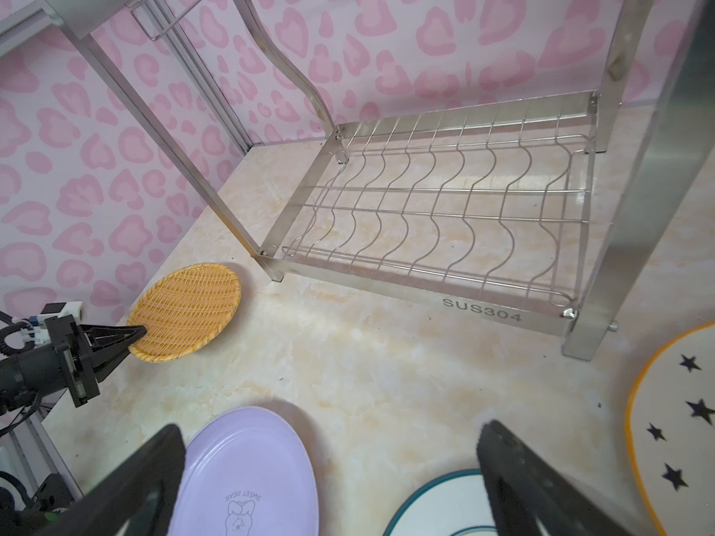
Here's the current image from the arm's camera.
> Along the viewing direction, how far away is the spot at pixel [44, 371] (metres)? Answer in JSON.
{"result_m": 0.314}
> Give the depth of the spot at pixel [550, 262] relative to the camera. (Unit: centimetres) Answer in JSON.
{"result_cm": 34.7}
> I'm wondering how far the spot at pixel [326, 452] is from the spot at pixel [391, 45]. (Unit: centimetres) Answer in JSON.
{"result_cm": 57.5}
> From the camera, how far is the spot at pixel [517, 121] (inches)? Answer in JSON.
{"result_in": 16.6}
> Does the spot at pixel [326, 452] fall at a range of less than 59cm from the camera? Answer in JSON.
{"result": true}
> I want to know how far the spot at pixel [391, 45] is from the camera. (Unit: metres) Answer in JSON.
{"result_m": 0.515}
